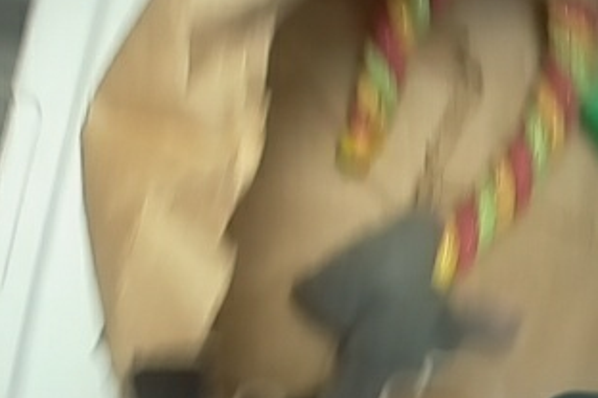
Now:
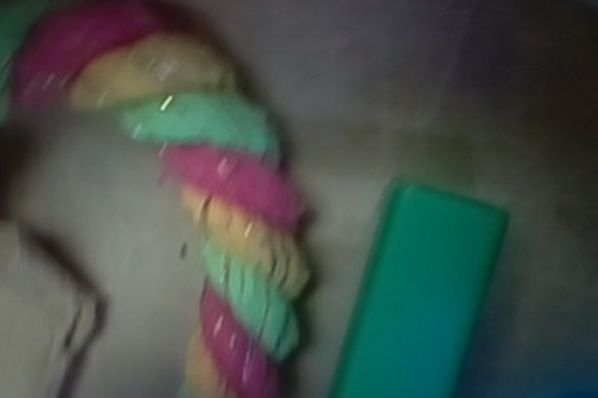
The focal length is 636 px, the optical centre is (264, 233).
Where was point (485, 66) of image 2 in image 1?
out of view
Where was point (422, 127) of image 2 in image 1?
out of view
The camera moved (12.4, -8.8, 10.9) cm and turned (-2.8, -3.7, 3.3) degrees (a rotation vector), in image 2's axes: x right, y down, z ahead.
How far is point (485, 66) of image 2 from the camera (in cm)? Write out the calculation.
Match in image 1: out of view, so can't triangulate
Depth by eye ≈ 10.2 cm
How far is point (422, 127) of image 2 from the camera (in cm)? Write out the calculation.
Match in image 1: out of view, so can't triangulate
Depth by eye ≈ 10.5 cm
